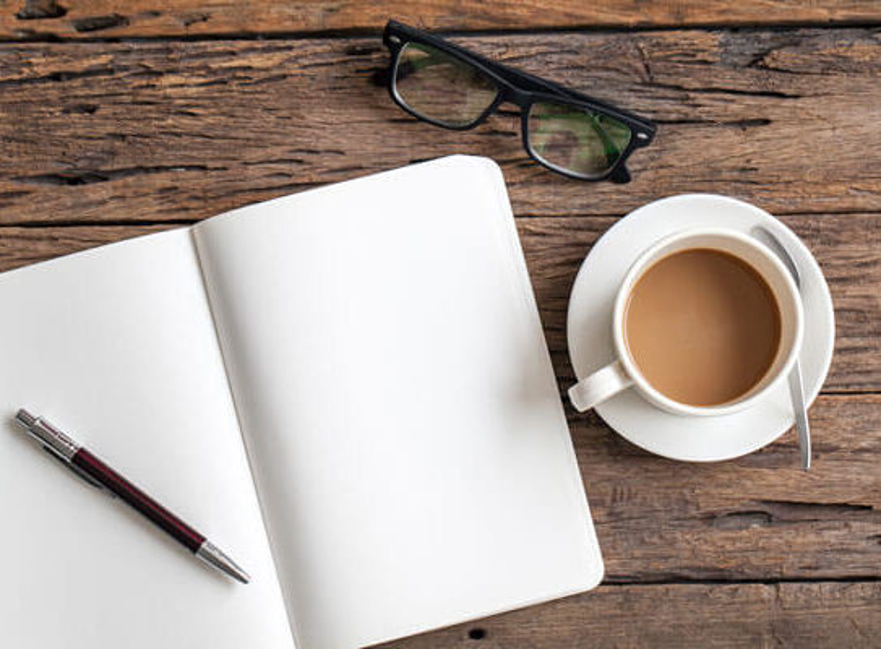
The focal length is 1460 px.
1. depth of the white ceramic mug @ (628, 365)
About 67.0 cm.
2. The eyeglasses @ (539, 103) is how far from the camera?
About 74.5 cm.
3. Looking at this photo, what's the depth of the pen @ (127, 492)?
About 71.1 cm.
